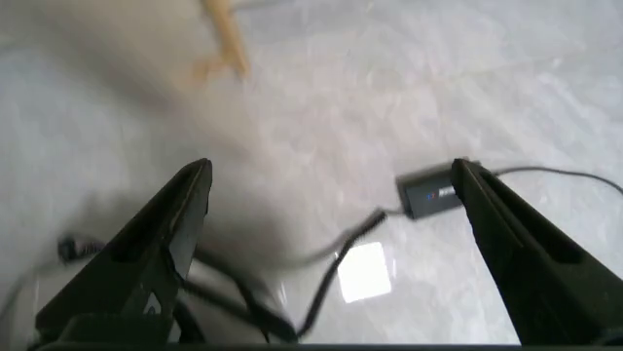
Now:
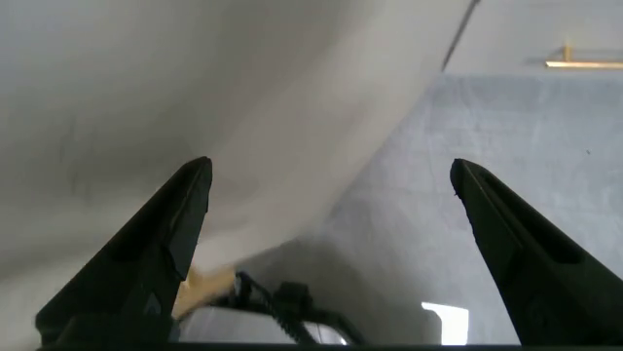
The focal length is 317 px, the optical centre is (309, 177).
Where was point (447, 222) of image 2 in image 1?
[264, 139]
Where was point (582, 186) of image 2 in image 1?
[351, 79]
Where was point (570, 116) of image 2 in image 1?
[328, 28]
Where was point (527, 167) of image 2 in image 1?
[310, 76]
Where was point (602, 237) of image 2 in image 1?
[373, 112]
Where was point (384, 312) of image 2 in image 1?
[238, 232]
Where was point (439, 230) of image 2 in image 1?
[260, 148]
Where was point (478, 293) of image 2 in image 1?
[304, 187]
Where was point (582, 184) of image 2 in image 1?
[351, 78]
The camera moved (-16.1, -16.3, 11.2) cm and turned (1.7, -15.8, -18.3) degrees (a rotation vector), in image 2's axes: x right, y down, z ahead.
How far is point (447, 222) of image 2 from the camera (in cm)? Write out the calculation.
Match in image 1: (264, 139)
Lens distortion: small
Corrected for the turn = (264, 139) rotated by (-1.7, 15.8, 18.3) degrees = (363, 150)
Shift in x = 363 - 447 = -84 px
Pixels from centre = 363 - 309 = 54 px
Depth = (focal length * move right - pixels from centre * move ahead) / shift = (317 * (-16.1) - 54 * 11.2) / (-84) = (-5103.7 - 604.8) / (-84) = -5708.5 / (-84) = 68.0 cm
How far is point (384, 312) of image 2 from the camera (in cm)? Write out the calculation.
Match in image 1: (238, 232)
Lens distortion: small
Corrected for the turn = (238, 232) rotated by (-1.7, 15.8, 18.3) degrees = (310, 229)
Shift in y = 229 - 312 = -83 px
Pixels from centre = 229 - 177 = 52 px
Depth = (focal length * move down - pixels from centre * move ahead) / shift = (317 * (-16.3) - 52 * 11.2) / (-83) = (-5167.1 - 582.4) / (-83) = -5749.5 / (-83) = 69.3 cm
